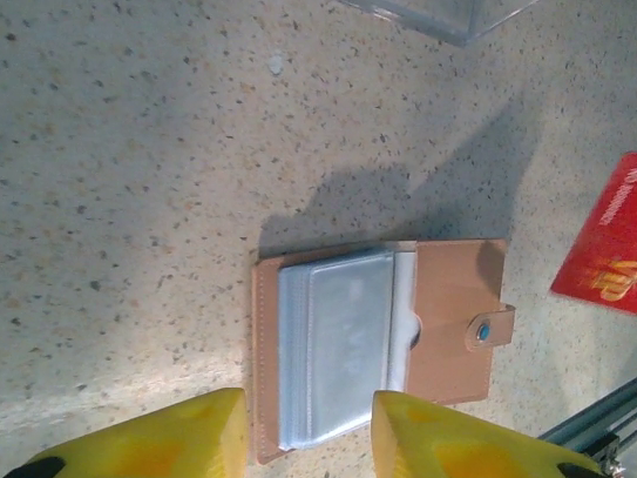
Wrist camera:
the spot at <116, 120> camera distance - 6 inches
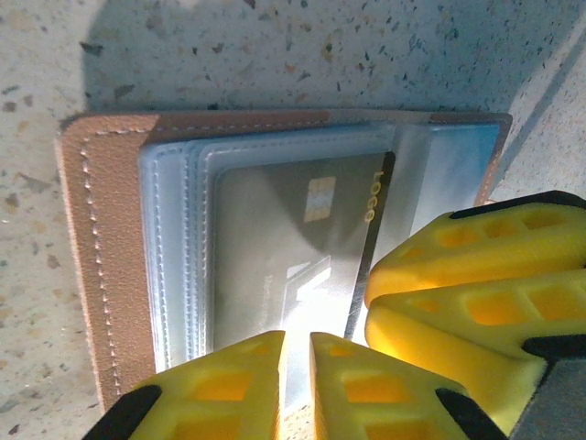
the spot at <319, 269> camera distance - 4 inches
